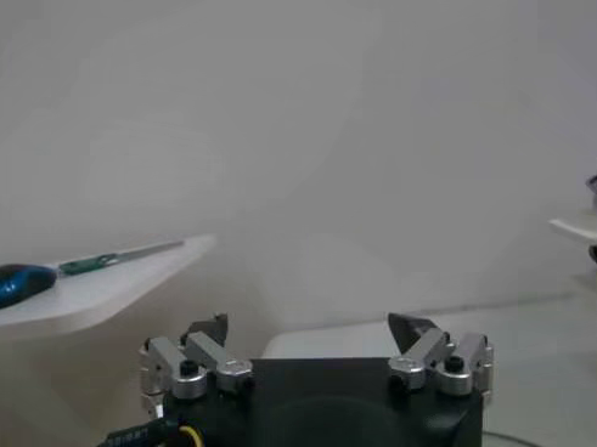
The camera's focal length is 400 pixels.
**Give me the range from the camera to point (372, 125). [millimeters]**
632mm or so.

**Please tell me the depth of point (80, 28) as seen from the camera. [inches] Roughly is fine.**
About 25in from the camera.

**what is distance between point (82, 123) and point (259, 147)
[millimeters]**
About 305mm, straight-line.

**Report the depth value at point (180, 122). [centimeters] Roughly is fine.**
Roughly 65cm from the viewpoint.

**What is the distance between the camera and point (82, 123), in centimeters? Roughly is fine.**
Around 66cm.

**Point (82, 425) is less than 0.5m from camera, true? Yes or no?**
no

